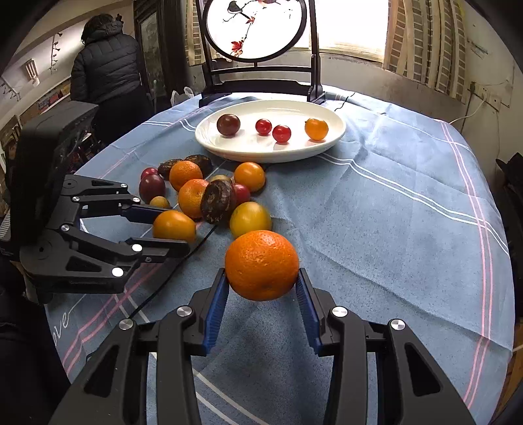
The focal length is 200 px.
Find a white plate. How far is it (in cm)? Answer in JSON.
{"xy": [247, 145], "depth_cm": 30.5}
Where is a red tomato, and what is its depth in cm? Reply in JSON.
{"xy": [282, 131], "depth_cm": 28.1}
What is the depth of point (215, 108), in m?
0.45
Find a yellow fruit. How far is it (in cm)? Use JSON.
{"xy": [249, 216], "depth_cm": 16.9}
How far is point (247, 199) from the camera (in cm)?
21.0
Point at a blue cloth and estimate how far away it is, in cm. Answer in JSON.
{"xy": [384, 217], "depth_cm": 19.4}
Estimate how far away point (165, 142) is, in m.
0.37
